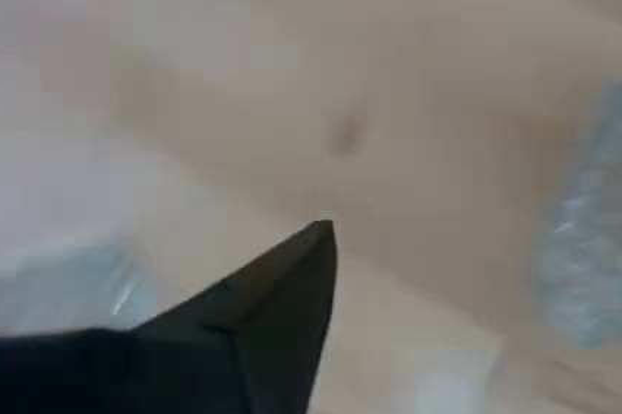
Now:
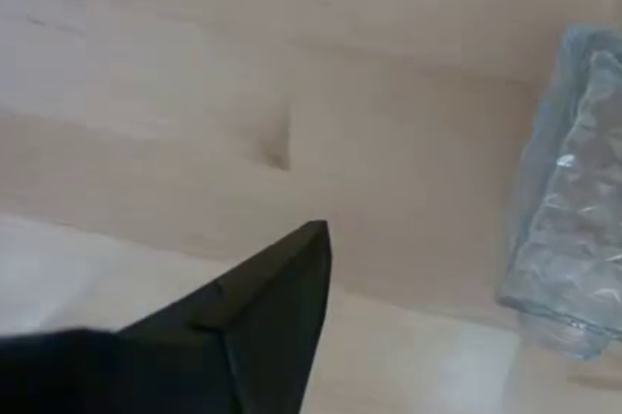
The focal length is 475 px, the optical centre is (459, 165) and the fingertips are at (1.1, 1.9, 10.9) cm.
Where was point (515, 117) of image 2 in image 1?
[551, 149]
